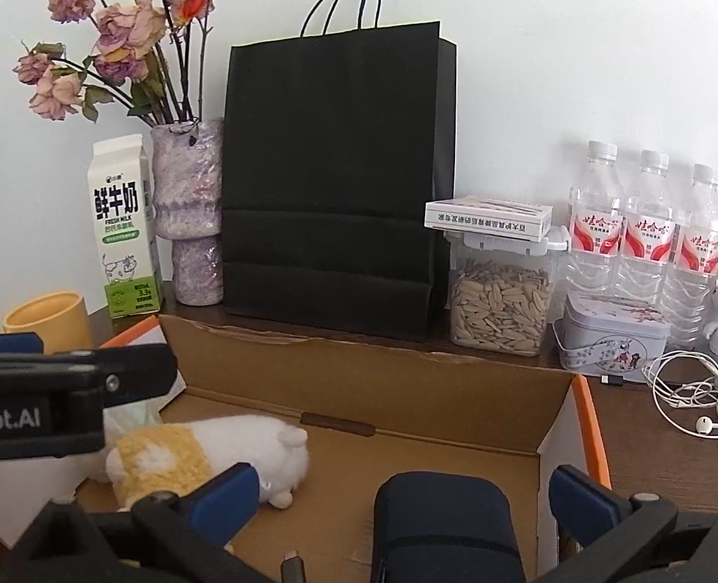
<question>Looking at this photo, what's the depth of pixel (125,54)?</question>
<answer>399mm</answer>
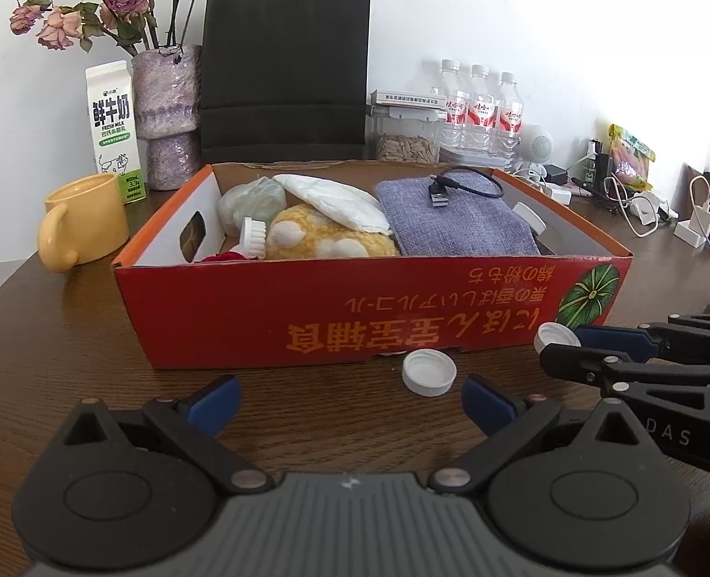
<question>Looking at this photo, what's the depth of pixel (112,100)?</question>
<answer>355mm</answer>
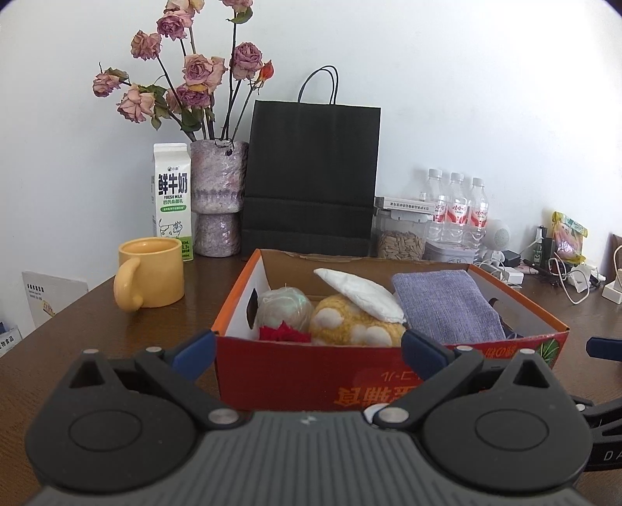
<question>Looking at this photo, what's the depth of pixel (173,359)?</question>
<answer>93mm</answer>
